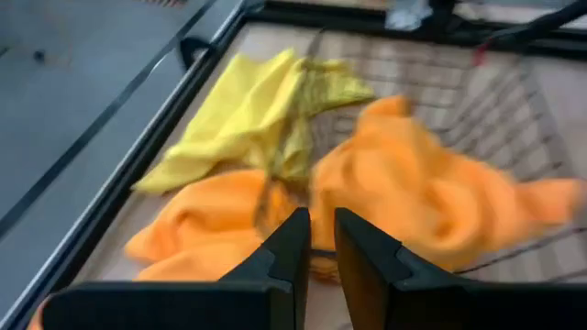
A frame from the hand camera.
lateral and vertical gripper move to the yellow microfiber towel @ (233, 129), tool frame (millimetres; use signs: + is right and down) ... -93, 30
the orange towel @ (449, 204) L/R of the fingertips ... right
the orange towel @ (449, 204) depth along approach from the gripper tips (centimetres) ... 13
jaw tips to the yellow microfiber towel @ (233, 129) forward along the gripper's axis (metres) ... 0.28
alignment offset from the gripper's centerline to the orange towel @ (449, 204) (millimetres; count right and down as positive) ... 123, 62
